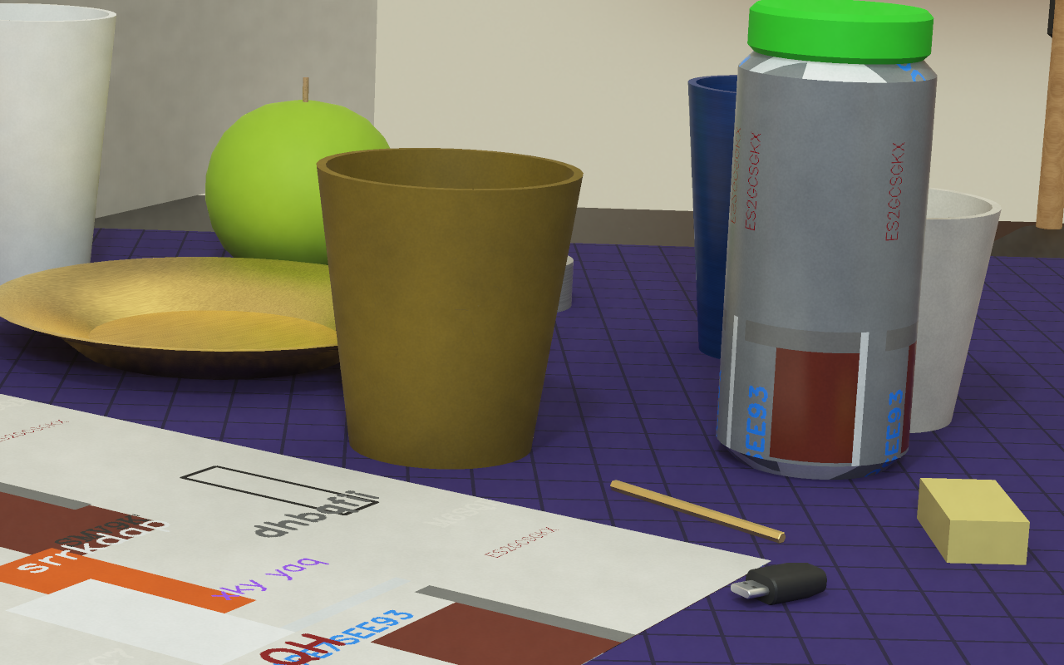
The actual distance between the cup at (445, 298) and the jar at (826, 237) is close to 119 millimeters.
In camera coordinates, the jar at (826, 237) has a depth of 768 millimeters.
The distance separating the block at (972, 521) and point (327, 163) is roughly 236 millimeters.
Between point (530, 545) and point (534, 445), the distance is 110 millimeters.
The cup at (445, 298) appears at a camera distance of 764 millimeters.
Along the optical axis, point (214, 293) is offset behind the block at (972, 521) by 278 millimeters.
